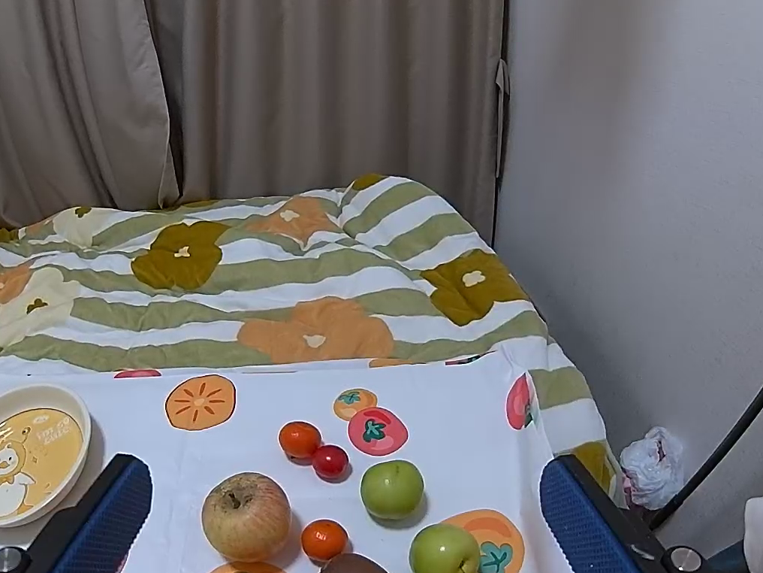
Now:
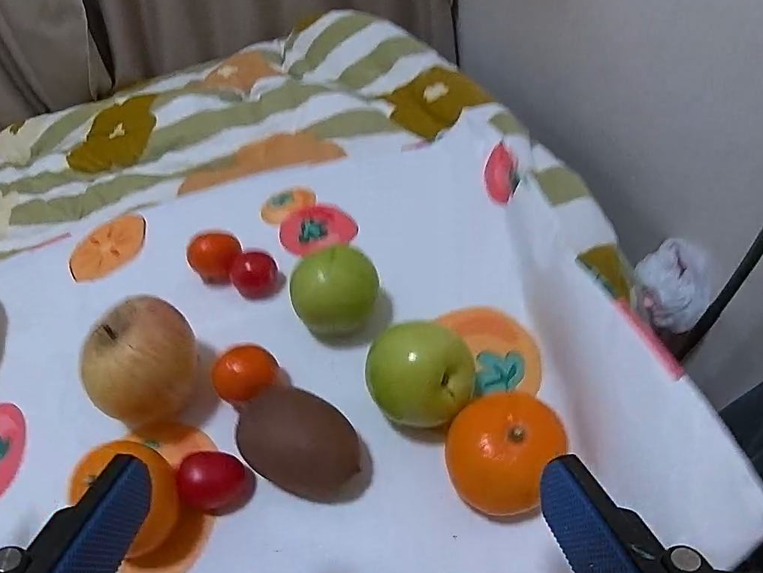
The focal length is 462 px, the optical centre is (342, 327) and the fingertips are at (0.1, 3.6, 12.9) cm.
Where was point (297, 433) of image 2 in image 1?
out of view
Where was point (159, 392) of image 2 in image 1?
[268, 546]
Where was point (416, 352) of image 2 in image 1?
[446, 546]
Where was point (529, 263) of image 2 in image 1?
[526, 486]
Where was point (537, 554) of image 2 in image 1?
out of view
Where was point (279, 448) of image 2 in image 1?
out of view
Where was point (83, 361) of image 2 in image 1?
[207, 512]
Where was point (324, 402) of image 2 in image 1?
[382, 569]
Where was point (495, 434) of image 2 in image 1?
out of view
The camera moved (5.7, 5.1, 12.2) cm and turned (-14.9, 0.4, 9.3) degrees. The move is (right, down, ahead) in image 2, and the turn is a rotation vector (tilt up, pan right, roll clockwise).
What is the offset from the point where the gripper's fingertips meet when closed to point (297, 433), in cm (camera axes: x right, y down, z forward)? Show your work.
In image 1: out of view, so can't triangulate
Depth ≈ 20.9 cm
Right of the camera = (x - centre x) * depth / focal length = (297 - 342) * 20.9 / 462 = -2.0 cm
Down from the camera = (y - centre y) * depth / focal length = (433 - 327) * 20.9 / 462 = 4.8 cm
From the fingertips = (right, down, depth) - fingertips = (-2.0, 4.8, 20.9) - (0.1, 3.6, 12.9) = (-2.1, 1.2, 8.0) cm
Between the fingers? no
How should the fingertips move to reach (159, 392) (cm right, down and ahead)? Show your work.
In image 1: (268, 546)
Lens distortion: large, but it has little effect on this depth
Corrected for the turn = (268, 546) rotated by (14.9, -0.4, -9.3) degrees = (295, 421)
Shift in x = 295 - 159 = 136 px
Pixels from centre = 295 - 342 = -47 px
Depth = (focal length * move right - pixels from centre * move ahead) / shift = (462 * 5.7 - (-47) * 12.2) / 136 = (2633.4 - (-573.4)) / 136 = 3206.8 / 136 = 23.6 cm
Right of the camera ≈ -9.9 cm
Down from the camera ≈ 3.5 cm
From the fingertips = (right, down, depth) - fingertips = (-9.9, 3.5, 23.6) - (0.1, 3.6, 12.9) = (-10.0, -0.1, 10.7) cm
Between the fingers? no
